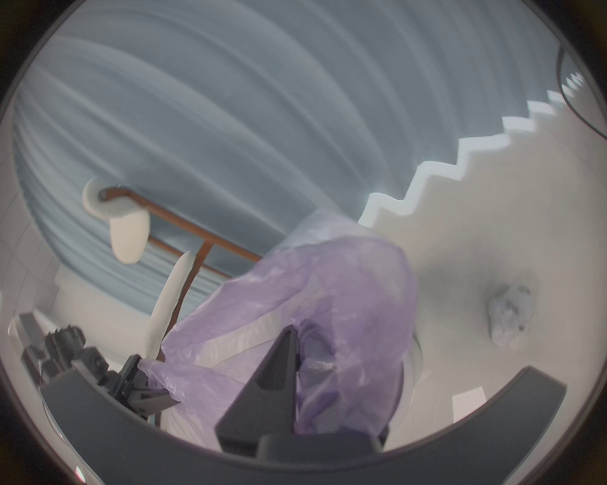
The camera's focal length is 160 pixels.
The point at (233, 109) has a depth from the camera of eleven inches.
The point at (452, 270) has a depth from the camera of eleven inches.
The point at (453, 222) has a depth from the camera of thirteen inches.
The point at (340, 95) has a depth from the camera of eleven inches.
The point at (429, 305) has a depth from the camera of twelve inches.
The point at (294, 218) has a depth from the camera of twenty-two inches.
